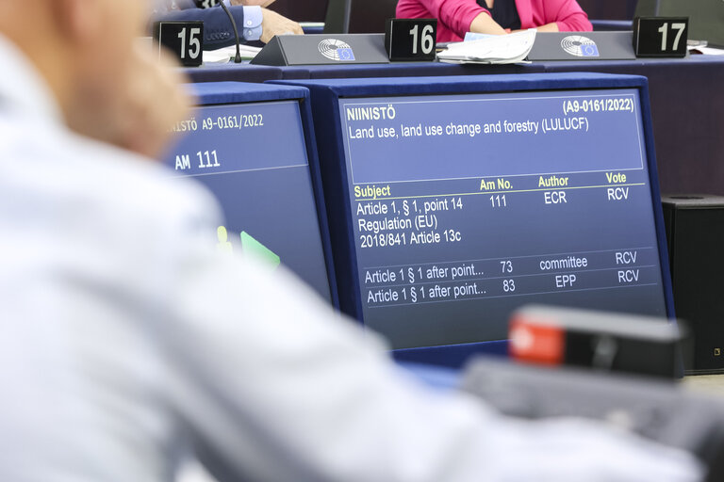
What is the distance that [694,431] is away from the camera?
4.55ft

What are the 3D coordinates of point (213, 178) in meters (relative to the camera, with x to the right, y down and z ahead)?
(-0.33, -0.14, 4.75)

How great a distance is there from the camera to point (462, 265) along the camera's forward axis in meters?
5.15

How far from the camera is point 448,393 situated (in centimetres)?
159

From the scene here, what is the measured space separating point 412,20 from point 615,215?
1.47m

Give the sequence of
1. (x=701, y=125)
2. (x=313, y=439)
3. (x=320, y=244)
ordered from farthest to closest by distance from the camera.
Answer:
(x=701, y=125) → (x=320, y=244) → (x=313, y=439)

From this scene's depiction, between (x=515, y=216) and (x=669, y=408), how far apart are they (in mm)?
3860

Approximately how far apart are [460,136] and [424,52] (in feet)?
4.64

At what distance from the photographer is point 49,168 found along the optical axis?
102 cm

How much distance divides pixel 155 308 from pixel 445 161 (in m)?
4.20

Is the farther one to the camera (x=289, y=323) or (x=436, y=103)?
(x=436, y=103)

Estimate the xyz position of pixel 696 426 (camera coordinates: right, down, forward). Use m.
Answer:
(0.22, 0.12, 1.39)

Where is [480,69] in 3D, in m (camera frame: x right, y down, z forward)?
(0.35, -0.51, 6.31)

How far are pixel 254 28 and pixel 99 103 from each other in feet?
26.4

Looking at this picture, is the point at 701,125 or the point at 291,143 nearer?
the point at 291,143

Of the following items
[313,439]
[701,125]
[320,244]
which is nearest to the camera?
[313,439]

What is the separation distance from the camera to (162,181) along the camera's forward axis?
3.91 feet

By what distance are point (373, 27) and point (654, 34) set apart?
22.9 ft

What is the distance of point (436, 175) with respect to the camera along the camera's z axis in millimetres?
5160

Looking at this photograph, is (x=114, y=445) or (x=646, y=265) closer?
(x=114, y=445)

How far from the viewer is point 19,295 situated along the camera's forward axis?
39.4 inches

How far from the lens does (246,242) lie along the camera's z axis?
15.6 ft

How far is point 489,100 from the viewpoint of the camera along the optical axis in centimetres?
532
